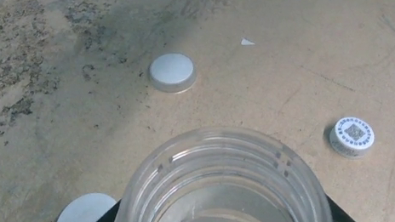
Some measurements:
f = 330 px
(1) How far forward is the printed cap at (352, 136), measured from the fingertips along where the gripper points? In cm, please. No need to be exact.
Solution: 13 cm.
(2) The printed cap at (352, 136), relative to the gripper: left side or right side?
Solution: Right.
